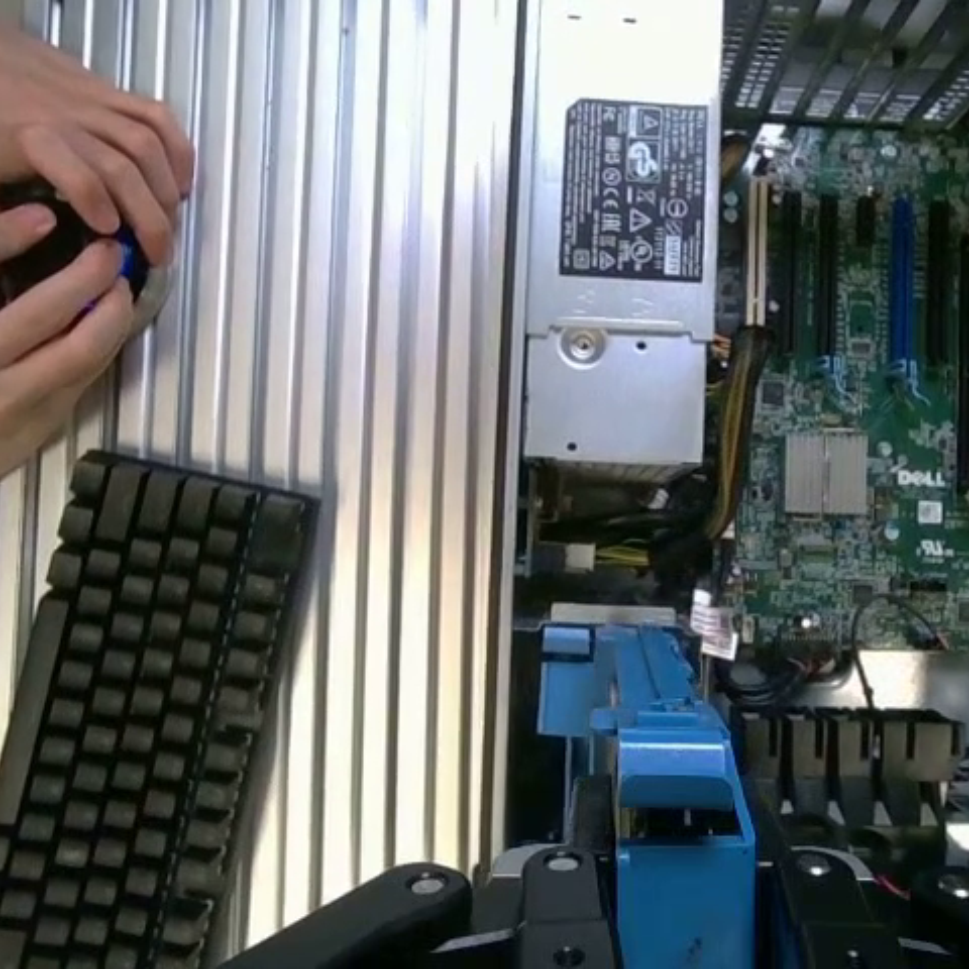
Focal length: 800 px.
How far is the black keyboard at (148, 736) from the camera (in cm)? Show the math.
Real size ≈ 11.8 cm
Opposite edges: (15, 701), (249, 763)
Size in the image = √((249 - 15)² + (763 - 701)²) = 242 px
Distance from the camera = focal length × real size / size in the image = 800 × 11.8 / 242 = 39.0 cm
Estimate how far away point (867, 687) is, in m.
0.39
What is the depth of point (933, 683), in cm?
43.5
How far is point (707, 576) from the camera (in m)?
0.37
